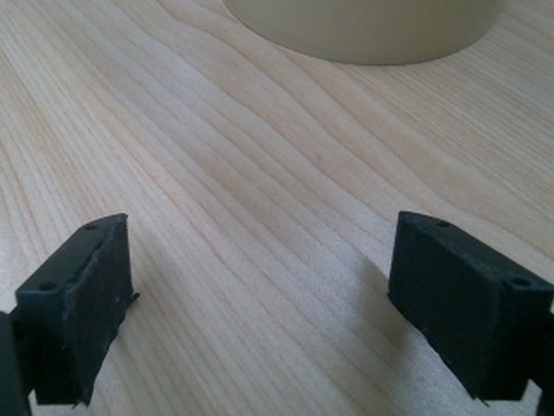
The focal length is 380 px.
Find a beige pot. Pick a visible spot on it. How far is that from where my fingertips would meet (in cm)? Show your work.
Where the fingertips would meet: pixel (257, 229), depth ≈ 11.2 cm
Beige pot: pixel (369, 32), depth ≈ 13.9 cm
Forward = object depth - fingertip depth = 13.9 - 11.2 = 2.7 cm
Right of the fingertips ≈ 4.4 cm
Down from the fingertips ≈ -7.2 cm
Total distance = √(forward² + right² + down²) = √(2.7² + 4.4² + (-7.2)²) = 8.9 cm
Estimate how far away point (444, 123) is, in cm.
13.3
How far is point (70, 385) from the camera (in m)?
0.062
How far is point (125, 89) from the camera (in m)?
0.143
